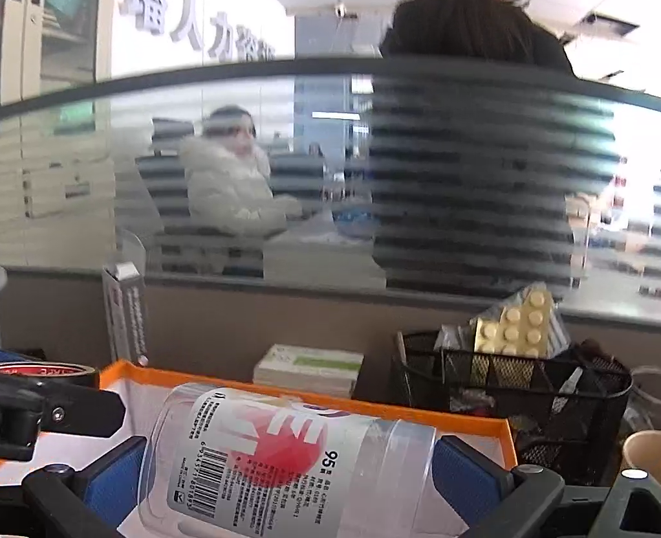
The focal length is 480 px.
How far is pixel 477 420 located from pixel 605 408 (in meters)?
0.127

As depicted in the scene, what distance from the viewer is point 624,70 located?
13.948 feet

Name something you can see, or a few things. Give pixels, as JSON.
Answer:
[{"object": "clear plastic jar", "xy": [290, 474]}]

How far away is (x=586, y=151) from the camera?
1.277ft

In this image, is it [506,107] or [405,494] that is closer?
[405,494]

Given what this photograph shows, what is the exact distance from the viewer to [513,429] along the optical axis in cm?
34.8

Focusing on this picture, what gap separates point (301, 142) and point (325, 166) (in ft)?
0.106

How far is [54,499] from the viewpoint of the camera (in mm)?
67

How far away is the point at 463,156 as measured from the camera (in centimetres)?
41.5

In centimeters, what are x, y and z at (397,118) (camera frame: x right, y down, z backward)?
(6.1, -13.5, -41.9)

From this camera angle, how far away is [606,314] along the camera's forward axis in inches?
16.20

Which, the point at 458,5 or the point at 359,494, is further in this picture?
the point at 458,5

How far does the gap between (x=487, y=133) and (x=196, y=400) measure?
368mm

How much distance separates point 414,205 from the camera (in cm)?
43.4

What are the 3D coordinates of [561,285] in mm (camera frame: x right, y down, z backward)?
(218, 10, -420)

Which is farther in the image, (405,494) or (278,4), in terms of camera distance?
(278,4)

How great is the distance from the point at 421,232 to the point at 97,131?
1.187ft

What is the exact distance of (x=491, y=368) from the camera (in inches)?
15.70
